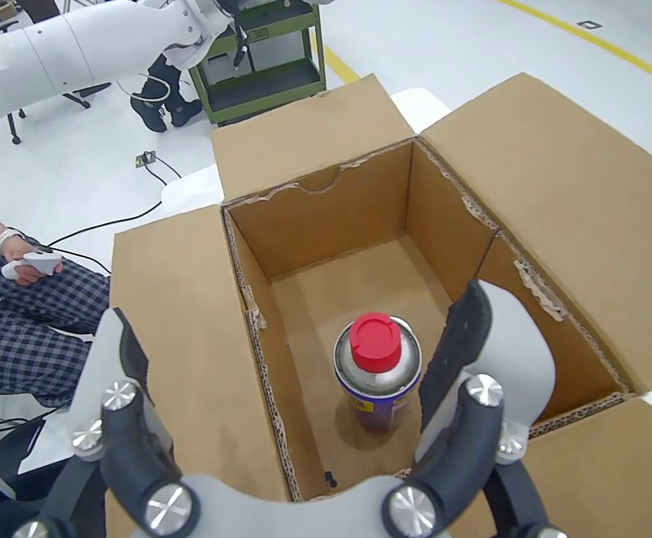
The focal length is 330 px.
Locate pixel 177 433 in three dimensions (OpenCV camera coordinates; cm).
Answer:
(-10.9, 11.9, 21.8)

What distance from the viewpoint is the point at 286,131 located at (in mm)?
400

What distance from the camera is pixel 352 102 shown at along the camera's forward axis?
1.346 ft

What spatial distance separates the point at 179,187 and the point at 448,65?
6.581ft

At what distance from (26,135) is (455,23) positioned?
3.15 m

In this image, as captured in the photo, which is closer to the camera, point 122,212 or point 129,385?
point 129,385

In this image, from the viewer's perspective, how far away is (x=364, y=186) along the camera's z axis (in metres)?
0.41

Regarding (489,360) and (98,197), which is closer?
(489,360)

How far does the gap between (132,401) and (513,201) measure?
0.32m

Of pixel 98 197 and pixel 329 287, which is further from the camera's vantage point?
pixel 98 197

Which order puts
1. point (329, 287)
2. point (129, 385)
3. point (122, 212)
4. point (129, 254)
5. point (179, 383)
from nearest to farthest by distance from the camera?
point (129, 385)
point (179, 383)
point (129, 254)
point (329, 287)
point (122, 212)

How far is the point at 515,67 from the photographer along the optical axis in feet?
6.23

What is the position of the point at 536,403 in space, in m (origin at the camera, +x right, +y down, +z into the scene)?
(0.053, 0.034, 0.080)

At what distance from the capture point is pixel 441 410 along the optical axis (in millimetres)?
82

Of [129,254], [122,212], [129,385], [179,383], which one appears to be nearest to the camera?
[129,385]

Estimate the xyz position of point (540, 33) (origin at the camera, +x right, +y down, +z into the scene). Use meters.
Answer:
(1.373, -1.512, 2.096)

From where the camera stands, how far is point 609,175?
0.27 metres

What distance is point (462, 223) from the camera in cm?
34.6

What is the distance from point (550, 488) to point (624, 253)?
173 mm

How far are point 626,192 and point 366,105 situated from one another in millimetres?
278

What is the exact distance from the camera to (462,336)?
0.311ft

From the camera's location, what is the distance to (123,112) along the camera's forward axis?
2.10 metres

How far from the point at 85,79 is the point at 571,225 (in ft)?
1.78
